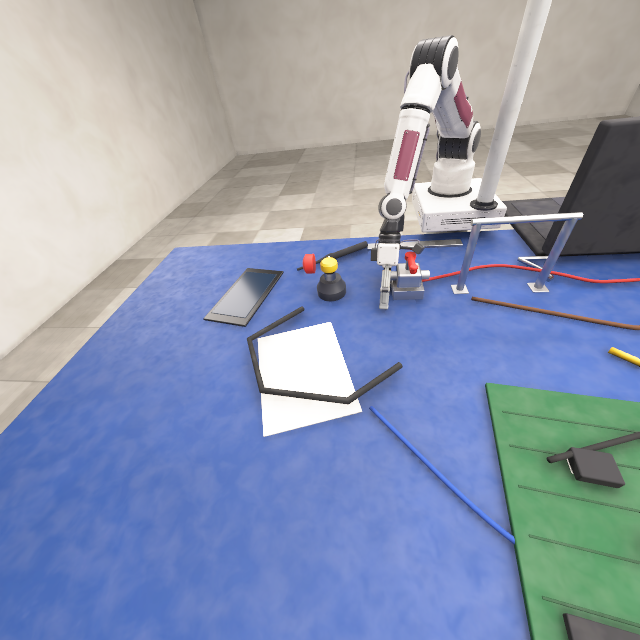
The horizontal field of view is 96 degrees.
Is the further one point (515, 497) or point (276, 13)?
point (276, 13)

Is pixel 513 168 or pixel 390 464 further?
pixel 513 168

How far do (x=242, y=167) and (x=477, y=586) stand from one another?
589.5 centimetres

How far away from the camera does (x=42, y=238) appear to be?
2319mm

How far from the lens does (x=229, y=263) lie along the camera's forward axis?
46.17 inches

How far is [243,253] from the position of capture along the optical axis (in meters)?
1.221

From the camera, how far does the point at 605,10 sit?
158.89 inches

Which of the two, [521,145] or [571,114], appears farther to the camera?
[571,114]

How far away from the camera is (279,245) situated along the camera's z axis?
1.236m

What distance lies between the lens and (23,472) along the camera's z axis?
61.8cm

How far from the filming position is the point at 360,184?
3.805 m

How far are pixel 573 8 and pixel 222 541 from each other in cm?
707.8

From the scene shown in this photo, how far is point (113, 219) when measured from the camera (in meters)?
2.977

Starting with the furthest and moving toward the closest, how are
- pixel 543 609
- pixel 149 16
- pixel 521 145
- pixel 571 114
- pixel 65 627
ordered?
1. pixel 571 114
2. pixel 521 145
3. pixel 149 16
4. pixel 65 627
5. pixel 543 609

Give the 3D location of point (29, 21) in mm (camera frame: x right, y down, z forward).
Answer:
(-2286, -2349, 2243)

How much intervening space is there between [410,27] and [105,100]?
445.3 centimetres

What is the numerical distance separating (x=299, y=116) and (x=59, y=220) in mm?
4476

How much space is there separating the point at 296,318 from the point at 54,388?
2.271 feet

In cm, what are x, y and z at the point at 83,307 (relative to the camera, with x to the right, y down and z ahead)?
(-200.7, -10.6, 241.9)

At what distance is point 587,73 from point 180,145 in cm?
637.5

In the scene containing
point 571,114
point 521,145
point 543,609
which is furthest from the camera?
point 571,114

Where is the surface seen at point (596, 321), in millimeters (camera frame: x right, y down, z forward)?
(703, 4, 725)

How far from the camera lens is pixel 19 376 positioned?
190.3 centimetres
